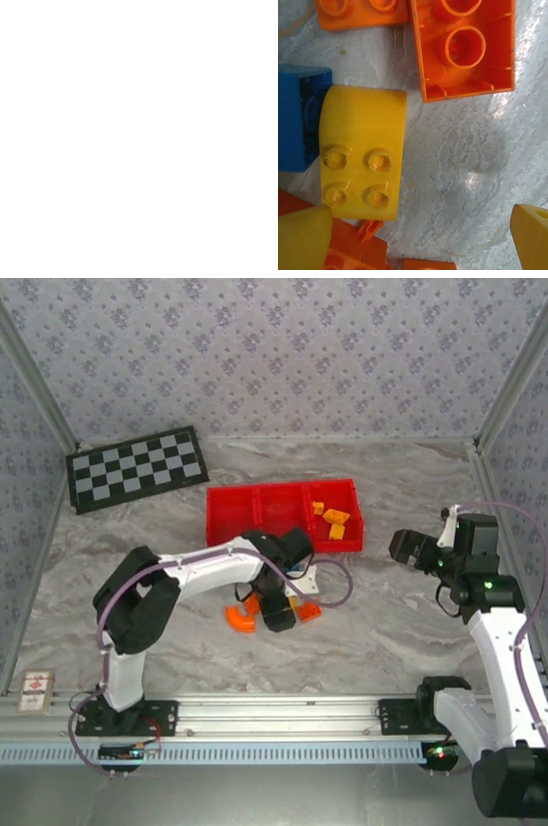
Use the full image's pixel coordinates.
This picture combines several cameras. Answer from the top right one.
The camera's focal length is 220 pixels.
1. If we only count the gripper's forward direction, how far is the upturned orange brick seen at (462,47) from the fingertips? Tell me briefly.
About 2.0 centimeters, forward only.
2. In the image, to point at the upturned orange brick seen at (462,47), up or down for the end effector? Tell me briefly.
Should be up.
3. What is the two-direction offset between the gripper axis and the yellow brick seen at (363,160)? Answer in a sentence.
That's 2.2 centimeters left and 2.7 centimeters up.
